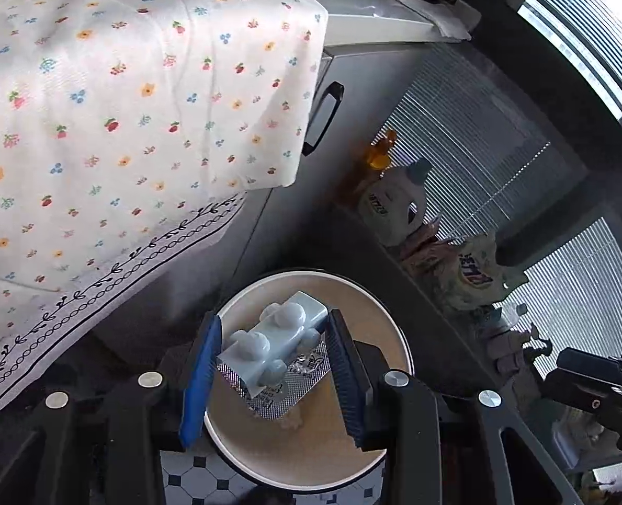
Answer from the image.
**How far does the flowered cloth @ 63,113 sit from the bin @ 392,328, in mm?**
About 367 mm.

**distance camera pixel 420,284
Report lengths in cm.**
It's about 85.0 cm away.

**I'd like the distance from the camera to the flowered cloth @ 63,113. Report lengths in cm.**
About 10.3 cm from the camera.

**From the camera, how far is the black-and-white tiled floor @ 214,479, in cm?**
The black-and-white tiled floor @ 214,479 sits about 73.8 cm away.

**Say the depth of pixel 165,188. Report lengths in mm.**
Close to 215 mm.

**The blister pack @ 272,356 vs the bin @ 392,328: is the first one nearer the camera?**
yes

